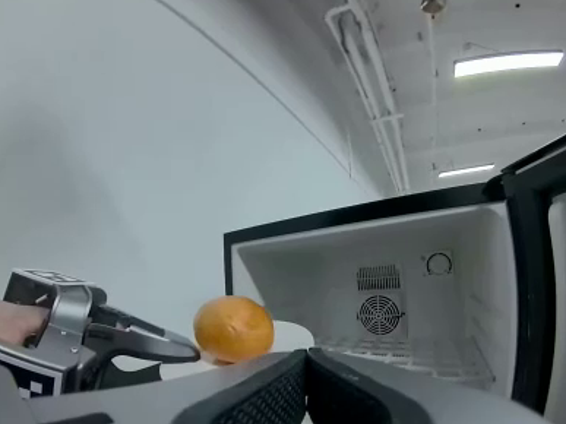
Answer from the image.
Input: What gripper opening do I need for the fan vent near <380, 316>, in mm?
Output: roughly 80mm
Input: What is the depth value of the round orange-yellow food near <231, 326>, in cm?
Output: roughly 19.6cm
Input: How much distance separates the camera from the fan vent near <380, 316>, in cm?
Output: roughly 40.1cm
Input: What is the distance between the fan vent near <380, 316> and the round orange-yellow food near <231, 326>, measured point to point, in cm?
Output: roughly 30.1cm
